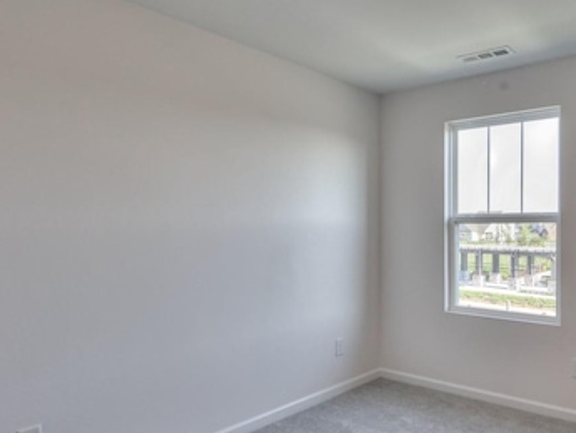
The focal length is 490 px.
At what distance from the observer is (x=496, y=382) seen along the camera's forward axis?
3.21 meters

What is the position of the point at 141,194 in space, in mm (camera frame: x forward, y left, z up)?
(2643, 708, 101)

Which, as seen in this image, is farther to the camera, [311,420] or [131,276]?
[311,420]

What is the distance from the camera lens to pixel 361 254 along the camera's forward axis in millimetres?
3835

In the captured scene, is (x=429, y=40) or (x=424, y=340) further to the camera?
(x=424, y=340)

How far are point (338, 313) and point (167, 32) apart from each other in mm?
2127

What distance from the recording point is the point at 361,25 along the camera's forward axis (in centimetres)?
269

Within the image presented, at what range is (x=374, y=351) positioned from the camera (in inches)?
155

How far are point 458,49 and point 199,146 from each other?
1641 mm

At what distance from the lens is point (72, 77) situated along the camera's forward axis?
8.03 feet

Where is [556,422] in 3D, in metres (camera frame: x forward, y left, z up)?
(2.82, -1.70, -1.31)

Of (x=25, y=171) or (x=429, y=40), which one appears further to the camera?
(x=429, y=40)

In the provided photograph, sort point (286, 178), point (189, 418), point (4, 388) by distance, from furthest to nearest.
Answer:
point (286, 178) > point (189, 418) > point (4, 388)

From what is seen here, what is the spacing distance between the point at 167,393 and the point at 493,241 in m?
2.34

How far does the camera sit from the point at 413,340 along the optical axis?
3741 millimetres

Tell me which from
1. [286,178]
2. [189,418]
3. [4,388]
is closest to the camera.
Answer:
[4,388]

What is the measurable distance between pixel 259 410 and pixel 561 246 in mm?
2187

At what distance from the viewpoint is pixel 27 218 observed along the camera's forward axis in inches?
90.6

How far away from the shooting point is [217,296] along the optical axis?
292 cm

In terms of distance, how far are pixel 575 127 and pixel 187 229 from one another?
95.0 inches

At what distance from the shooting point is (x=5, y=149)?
226 centimetres

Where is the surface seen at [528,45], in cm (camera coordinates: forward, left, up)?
(278, -144, 102)

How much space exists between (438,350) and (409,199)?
1190 mm
